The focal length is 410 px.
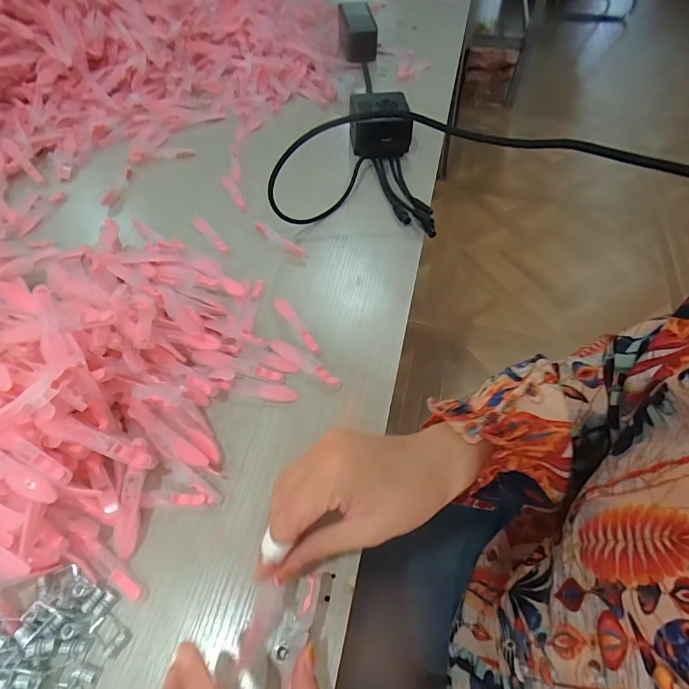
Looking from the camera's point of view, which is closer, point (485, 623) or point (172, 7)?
point (485, 623)

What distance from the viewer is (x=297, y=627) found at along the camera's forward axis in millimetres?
240

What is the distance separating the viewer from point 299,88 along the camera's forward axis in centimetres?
66.6

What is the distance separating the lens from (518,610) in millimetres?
271

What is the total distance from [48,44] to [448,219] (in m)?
1.255

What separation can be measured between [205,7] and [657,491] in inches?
36.52

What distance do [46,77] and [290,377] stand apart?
0.606 m

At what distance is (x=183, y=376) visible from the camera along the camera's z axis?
0.340 meters

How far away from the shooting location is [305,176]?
52.6cm

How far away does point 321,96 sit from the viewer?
65.5cm

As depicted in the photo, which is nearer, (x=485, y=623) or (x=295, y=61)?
(x=485, y=623)

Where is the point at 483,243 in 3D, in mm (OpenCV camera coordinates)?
(513, -370, 1508)

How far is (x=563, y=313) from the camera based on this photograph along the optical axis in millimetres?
1365

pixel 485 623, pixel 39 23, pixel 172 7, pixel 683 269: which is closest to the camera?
pixel 485 623

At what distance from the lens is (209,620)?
25.9 cm

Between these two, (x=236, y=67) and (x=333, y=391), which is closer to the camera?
(x=333, y=391)

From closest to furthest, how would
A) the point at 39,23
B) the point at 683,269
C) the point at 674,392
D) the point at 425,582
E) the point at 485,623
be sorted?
the point at 674,392, the point at 485,623, the point at 425,582, the point at 39,23, the point at 683,269

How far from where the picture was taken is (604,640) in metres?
0.209

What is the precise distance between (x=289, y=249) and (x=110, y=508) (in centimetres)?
28.5

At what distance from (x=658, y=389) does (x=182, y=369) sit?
33.9cm

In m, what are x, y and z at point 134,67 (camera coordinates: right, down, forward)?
(-0.319, -0.421, 0.624)

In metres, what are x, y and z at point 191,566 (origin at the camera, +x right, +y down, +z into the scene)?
(-0.103, 0.151, 0.278)

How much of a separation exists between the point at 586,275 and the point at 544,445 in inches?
55.18
